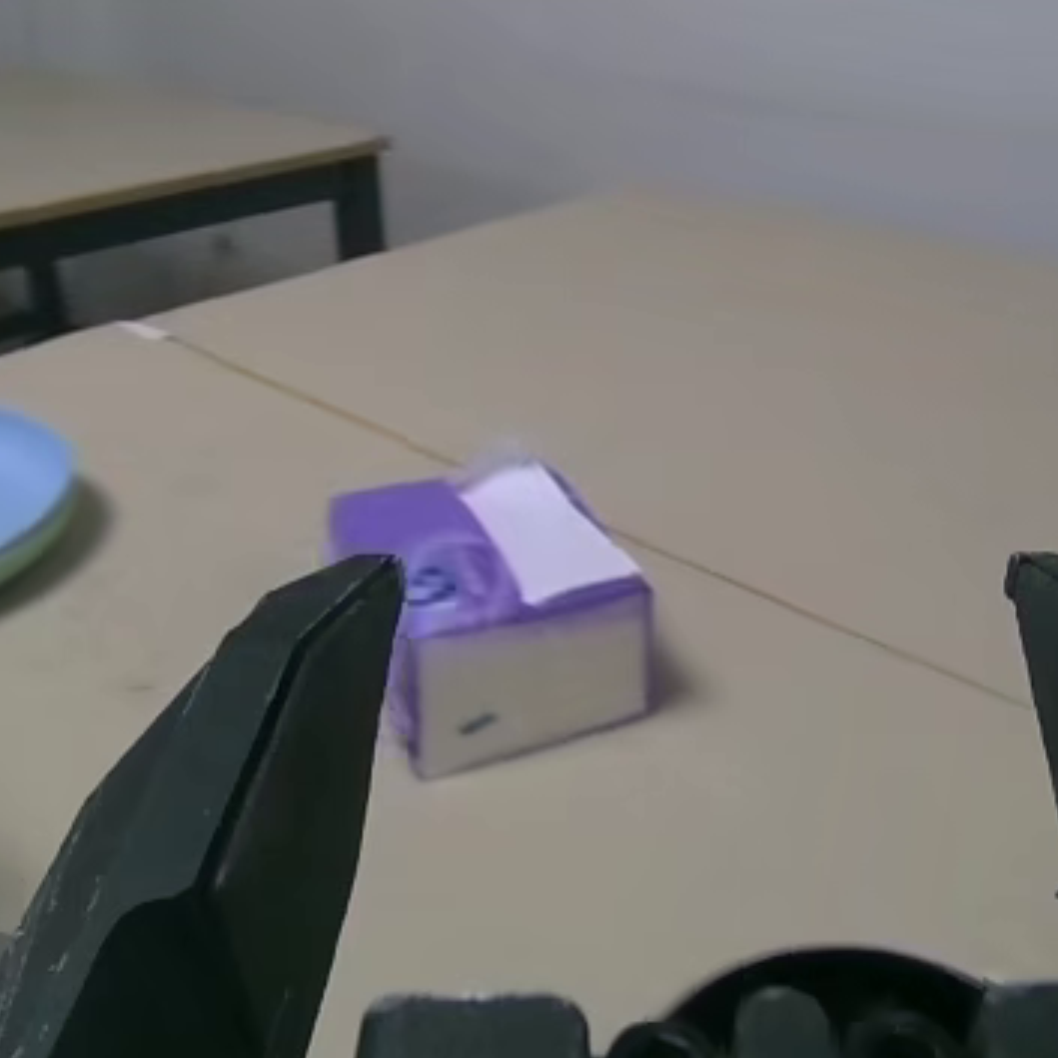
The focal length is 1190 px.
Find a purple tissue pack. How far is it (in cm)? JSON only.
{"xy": [523, 651], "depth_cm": 42.0}
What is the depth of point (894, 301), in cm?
90.5
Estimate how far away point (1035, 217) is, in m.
1.267
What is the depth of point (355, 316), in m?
0.881
